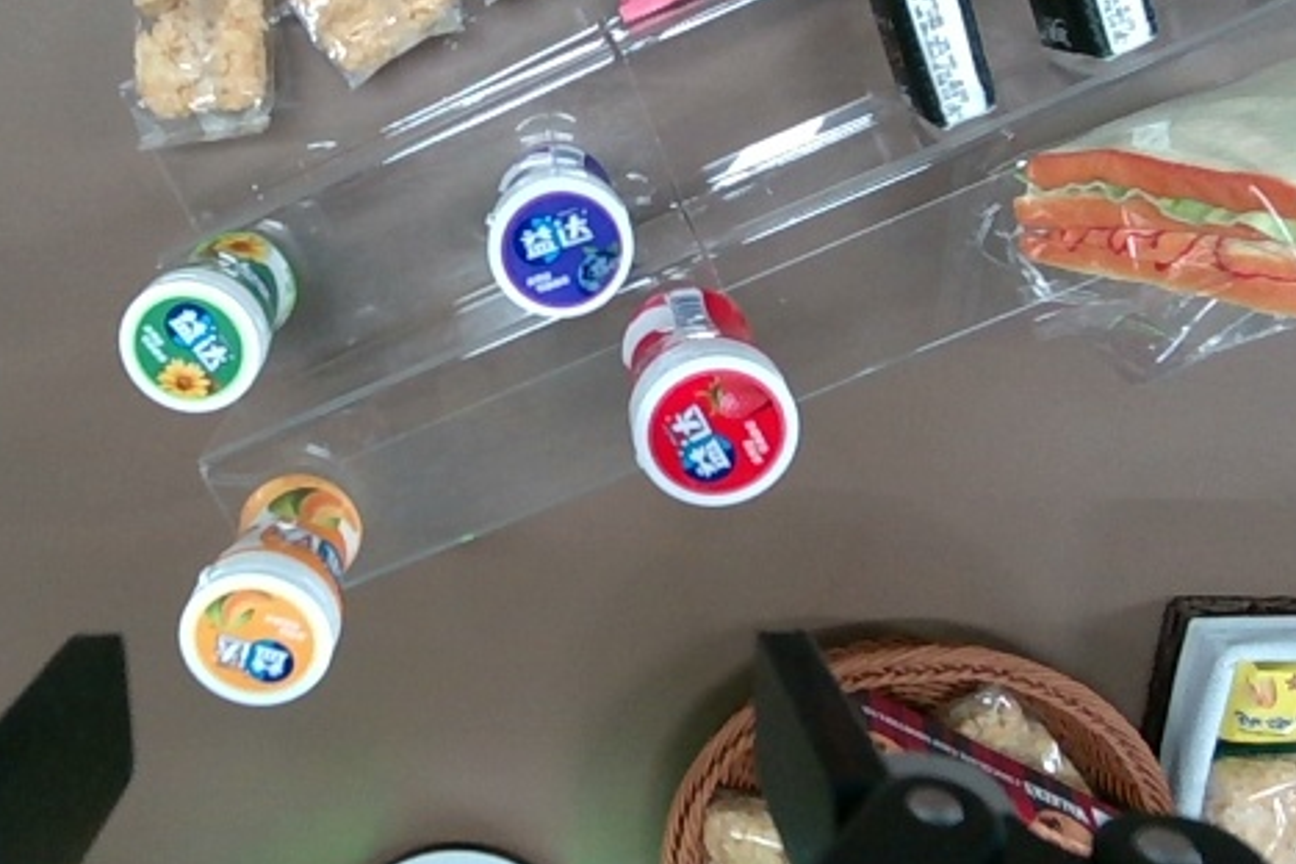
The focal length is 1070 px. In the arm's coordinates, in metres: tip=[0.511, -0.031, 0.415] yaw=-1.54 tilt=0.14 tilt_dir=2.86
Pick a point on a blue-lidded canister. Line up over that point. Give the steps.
Blue-lidded canister: at (560, 231)
Going straight down, the gripper lands at: (524, 242)
Error right in the picture ≈ 0.013 m
Error up in the picture ≈ 0.005 m
Picture right, in the arm's axes = (cos(yaw), sin(yaw)) = (cos(-1.54), sin(-1.54)) = (0.031, -1.000)
Picture up, in the arm's axes = (-sin(yaw), cos(yaw)) = (1.000, 0.031)
Move = error right × picture right + error up × picture up = 0.013 × (0.031, -1.000) + 0.005 × (1.000, 0.031) = (0.005, -0.013) m
Target = tip + move = (0.511, -0.031) + (0.005, -0.013) = (0.516, -0.044) m
Length of the move = √(0.005² + (-0.013)²) = 0.014 m
Lined up before moving (within 0.02 m)? 0.014 < 0.02, so yes
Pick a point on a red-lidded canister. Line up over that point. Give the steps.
Red-lidded canister: at (710, 414)
Going straight down, the gripper lands at: (524, 242)
Error right in the picture ≈ 0.062 m
Error up in the picture ≈ -0.043 m
Picture right, in the arm's axes = (cos(yaw), sin(yaw)) = (cos(-1.54), sin(-1.54)) = (0.031, -1.000)
Picture up, in the arm's axes = (-sin(yaw), cos(yaw)) = (1.000, 0.031)
Move = error right × picture right + error up × picture up = 0.062 × (0.031, -1.000) + (-0.043) × (1.000, 0.031) = (-0.041, -0.063) m
Target = tip + move = (0.511, -0.031) + (-0.041, -0.063) = (0.470, -0.094) m
Length of the move = √((-0.041)² + (-0.063)²) = 0.075 m
Lined up before moving (within 0.02 m)? 0.075 ≥ 0.02, so no
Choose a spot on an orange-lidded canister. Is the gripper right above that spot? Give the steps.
Orange-lidded canister: at (267, 613)
Going straight down, the gripper lands at: (524, 242)
Error right in the picture ≈ -0.090 m
Error up in the picture ≈ -0.116 m
Picture right, in the arm's axes = (cos(yaw), sin(yaw)) = (cos(-1.54), sin(-1.54)) = (0.031, -1.000)
Picture up, in the arm's axes = (-sin(yaw), cos(yaw)) = (1.000, 0.031)
Move = error right × picture right + error up × picture up = -0.090 × (0.031, -1.000) + (-0.116) × (1.000, 0.031) = (-0.119, 0.086) m
Target = tip + move = (0.511, -0.031) + (-0.119, 0.086) = (0.392, 0.055) m
Length of the move = √((-0.119)² + 0.086²) = 0.147 m
Lined up (within 0.02 m)? 0.147 ≥ 0.02, so no
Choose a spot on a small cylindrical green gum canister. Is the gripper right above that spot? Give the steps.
Small cylindrical green gum canister: at (206, 328)
Going straight down, the gripper lands at: (524, 242)
Error right in the picture ≈ -0.123 m
Error up in the picture ≈ -0.031 m
Picture right, in the arm's axes = (cos(yaw), sin(yaw)) = (cos(-1.54), sin(-1.54)) = (0.031, -1.000)
Picture up, in the arm's axes = (-sin(yaw), cos(yaw)) = (1.000, 0.031)
Move = error right × picture right + error up × picture up = -0.123 × (0.031, -1.000) + (-0.031) × (1.000, 0.031) = (-0.035, 0.122) m
Target = tip + move = (0.511, -0.031) + (-0.035, 0.122) = (0.476, 0.091) m
Length of the move = √((-0.035)² + 0.122²) = 0.127 m
Lined up (within 0.02 m)? 0.127 ≥ 0.02, so no
